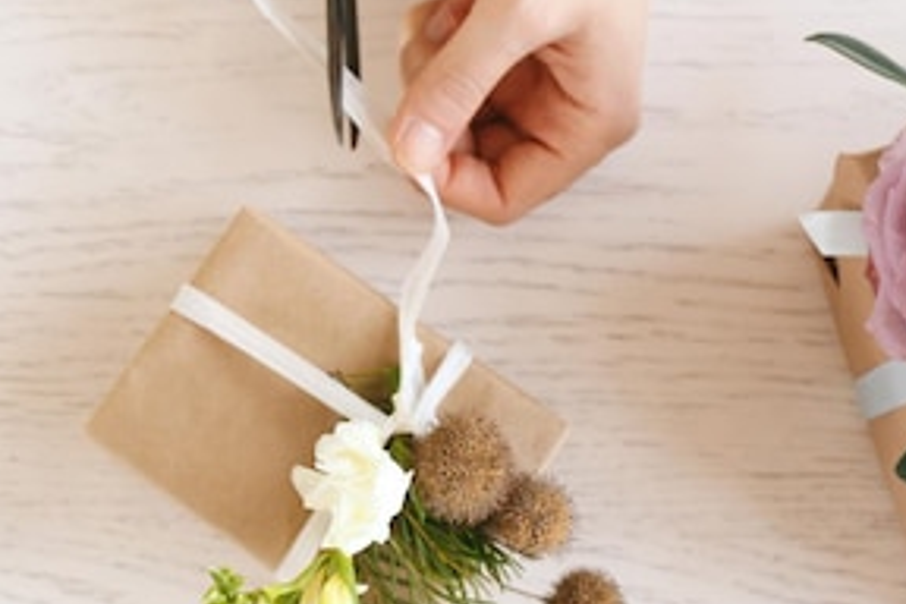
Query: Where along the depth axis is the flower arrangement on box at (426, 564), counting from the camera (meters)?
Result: 0.82 meters
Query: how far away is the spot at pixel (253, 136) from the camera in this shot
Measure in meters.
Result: 0.90 meters
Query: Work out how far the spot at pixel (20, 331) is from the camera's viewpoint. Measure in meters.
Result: 0.89 meters
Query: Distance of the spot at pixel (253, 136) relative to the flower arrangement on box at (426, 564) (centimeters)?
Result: 18 centimeters
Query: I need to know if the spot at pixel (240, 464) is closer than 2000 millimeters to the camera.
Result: Yes
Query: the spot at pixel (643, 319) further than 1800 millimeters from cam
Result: No
